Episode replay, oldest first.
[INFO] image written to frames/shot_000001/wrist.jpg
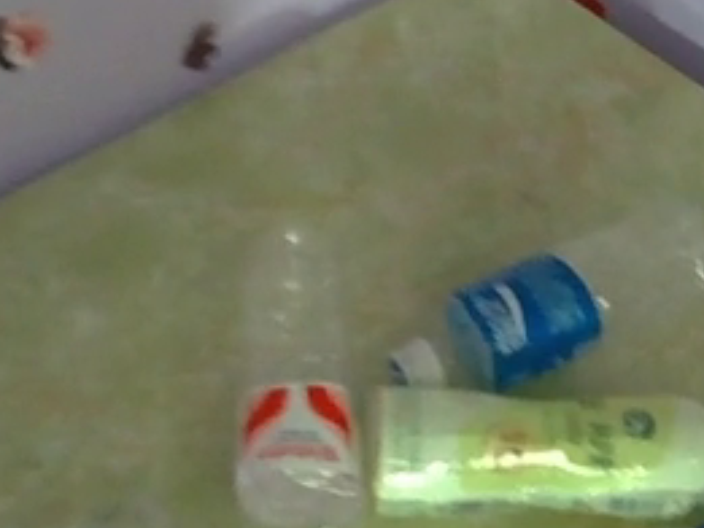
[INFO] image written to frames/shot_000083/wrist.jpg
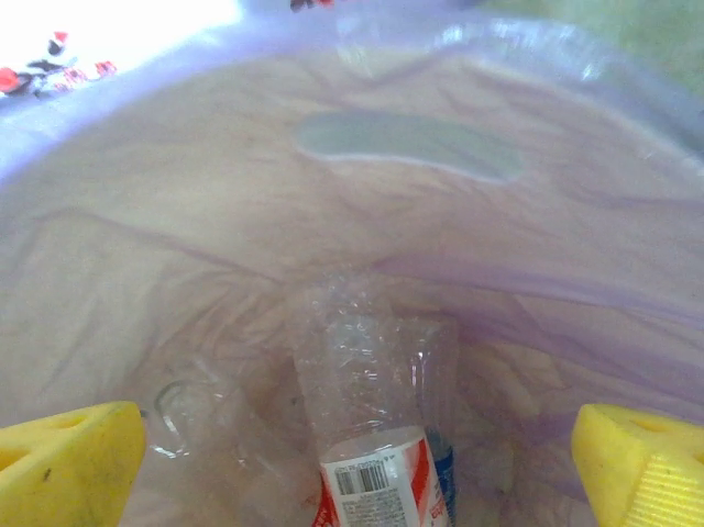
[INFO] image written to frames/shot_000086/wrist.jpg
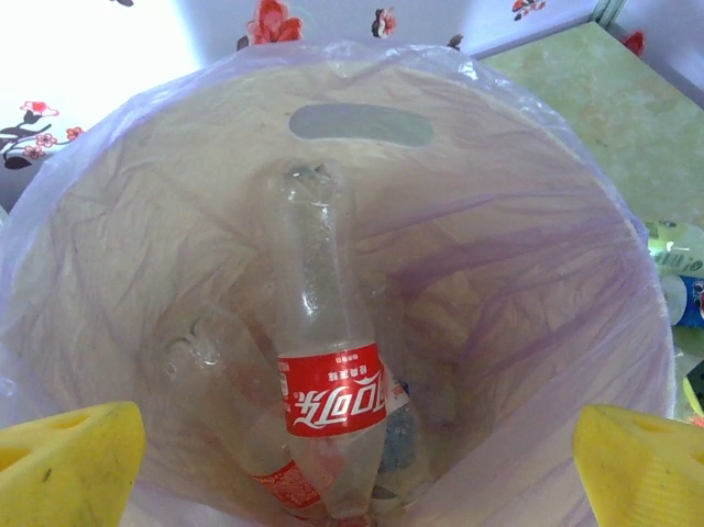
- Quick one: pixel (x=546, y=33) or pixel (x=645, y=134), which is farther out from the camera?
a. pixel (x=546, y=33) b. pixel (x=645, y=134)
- a
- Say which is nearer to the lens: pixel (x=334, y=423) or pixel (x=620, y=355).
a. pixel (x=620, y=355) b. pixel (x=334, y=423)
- a
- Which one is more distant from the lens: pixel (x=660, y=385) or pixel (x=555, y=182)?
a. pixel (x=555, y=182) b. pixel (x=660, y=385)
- a
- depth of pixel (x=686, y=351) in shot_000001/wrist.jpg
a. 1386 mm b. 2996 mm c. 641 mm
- c
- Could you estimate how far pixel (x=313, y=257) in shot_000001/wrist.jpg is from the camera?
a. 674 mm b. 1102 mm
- a
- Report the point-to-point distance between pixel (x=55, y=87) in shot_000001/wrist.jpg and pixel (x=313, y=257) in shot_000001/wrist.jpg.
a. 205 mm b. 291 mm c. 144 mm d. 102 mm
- a
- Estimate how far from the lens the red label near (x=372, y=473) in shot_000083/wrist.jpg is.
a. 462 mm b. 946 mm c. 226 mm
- c
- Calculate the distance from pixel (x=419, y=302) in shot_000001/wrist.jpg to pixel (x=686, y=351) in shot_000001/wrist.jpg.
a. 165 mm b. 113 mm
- a
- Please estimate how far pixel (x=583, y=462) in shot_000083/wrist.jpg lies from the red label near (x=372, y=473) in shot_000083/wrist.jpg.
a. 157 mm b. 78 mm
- a
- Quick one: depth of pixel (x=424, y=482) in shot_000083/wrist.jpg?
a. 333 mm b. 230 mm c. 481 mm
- b
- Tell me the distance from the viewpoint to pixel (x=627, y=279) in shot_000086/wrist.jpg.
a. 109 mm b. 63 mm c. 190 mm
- c
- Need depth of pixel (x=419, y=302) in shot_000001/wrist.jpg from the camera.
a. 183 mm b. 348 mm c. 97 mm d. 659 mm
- d
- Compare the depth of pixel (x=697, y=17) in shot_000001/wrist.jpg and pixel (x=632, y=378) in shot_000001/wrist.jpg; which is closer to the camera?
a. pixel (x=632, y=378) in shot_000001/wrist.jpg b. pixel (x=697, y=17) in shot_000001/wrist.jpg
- a
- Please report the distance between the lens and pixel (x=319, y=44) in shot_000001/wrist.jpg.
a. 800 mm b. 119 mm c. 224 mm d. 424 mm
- a
